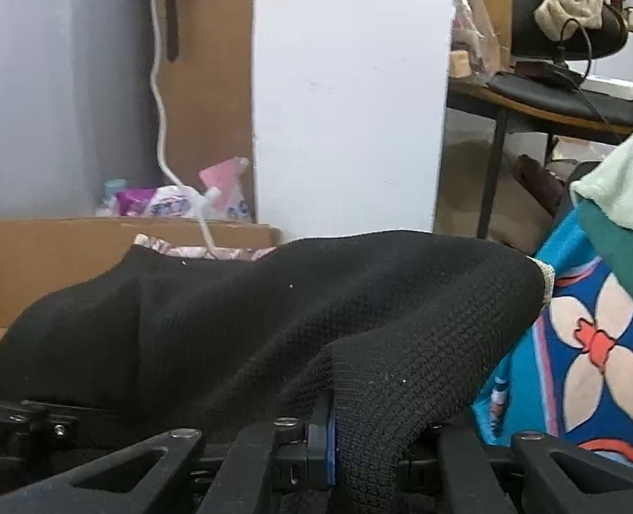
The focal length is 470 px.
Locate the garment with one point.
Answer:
(268, 329)

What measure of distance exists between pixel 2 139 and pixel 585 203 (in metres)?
0.858

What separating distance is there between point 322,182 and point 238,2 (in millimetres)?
452

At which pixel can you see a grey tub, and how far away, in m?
(27, 68), 0.632 m

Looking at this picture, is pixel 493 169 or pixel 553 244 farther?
pixel 493 169

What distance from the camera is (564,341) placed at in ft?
1.028

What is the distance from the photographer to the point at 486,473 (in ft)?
0.226

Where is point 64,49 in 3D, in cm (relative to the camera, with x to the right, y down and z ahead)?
(-40.9, -33.5, 62.9)

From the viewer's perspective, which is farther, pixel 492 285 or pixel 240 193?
pixel 240 193

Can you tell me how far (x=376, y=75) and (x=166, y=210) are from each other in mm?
371

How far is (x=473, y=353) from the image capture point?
0.104 meters

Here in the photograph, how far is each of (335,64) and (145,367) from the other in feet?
1.493

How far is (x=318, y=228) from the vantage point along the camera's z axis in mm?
646

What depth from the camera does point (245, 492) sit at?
0.066m

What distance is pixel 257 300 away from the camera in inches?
7.53

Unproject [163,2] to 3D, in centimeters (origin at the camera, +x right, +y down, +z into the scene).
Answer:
(-29.4, -47.7, 76.2)

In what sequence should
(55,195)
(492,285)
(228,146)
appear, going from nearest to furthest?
(492,285)
(55,195)
(228,146)

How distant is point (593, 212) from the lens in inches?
11.40

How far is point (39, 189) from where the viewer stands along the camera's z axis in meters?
0.727
